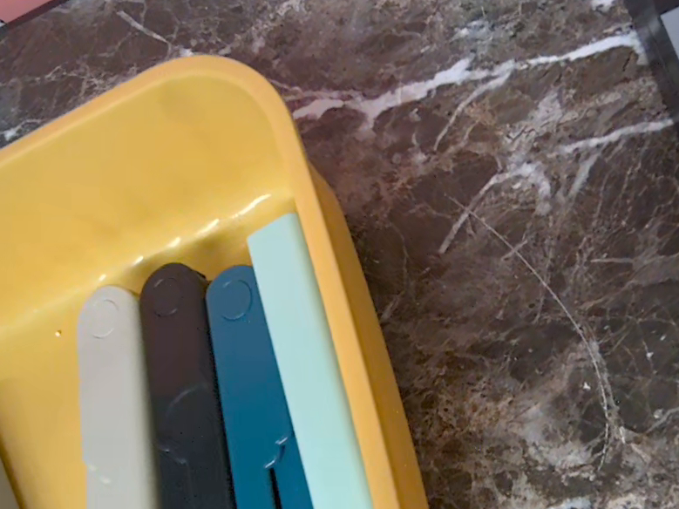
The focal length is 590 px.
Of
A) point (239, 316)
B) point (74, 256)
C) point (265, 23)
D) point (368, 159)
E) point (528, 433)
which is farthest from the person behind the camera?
point (265, 23)

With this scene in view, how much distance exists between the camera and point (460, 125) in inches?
11.20

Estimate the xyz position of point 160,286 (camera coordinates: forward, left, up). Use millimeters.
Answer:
(292, 73, -16)

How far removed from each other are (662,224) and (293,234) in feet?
0.50

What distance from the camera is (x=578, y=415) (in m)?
0.22

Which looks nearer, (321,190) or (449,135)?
(321,190)

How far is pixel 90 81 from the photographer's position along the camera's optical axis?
1.333 feet

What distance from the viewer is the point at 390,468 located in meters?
0.17

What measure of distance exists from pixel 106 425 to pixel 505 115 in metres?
0.22

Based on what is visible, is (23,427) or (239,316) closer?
(239,316)

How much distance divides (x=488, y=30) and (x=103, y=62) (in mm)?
227

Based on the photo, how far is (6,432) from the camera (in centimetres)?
34.6

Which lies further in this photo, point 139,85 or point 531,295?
point 139,85

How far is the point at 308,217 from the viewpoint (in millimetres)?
218

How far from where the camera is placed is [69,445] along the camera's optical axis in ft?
1.07

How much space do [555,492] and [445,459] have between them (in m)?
0.05

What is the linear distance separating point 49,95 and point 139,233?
134 mm

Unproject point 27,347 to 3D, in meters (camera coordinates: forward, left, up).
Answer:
(0.358, 0.153, -0.049)

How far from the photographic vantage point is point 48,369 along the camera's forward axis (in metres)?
0.35

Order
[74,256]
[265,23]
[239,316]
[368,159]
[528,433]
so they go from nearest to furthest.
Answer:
[528,433]
[239,316]
[368,159]
[74,256]
[265,23]

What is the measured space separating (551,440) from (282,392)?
110 mm

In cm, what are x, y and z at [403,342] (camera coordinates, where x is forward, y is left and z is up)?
(26.3, -2.9, -3.7)

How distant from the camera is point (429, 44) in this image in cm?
30.7
